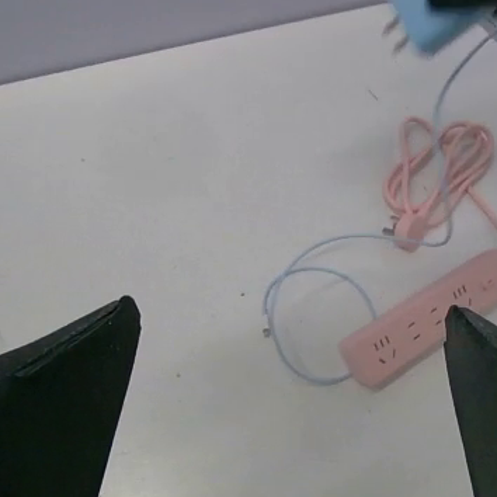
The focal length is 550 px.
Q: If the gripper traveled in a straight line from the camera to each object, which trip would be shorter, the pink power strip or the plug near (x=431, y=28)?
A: the plug
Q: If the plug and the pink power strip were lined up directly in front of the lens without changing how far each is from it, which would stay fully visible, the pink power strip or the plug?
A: the plug
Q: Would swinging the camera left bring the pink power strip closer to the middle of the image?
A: no
